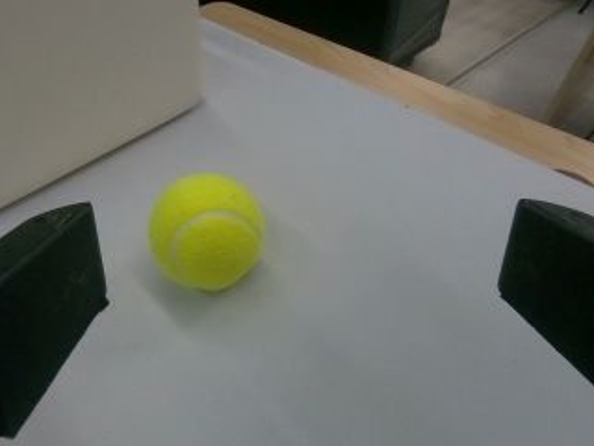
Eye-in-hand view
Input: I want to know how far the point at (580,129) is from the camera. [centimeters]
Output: approx. 163.2 cm
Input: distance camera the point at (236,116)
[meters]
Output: approx. 0.378 m
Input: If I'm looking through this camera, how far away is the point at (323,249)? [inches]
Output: approx. 10.7 in
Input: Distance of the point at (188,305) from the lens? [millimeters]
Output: approx. 238 mm
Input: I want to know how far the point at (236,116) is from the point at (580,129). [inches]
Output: approx. 68.0 in
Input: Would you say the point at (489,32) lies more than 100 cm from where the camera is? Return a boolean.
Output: true
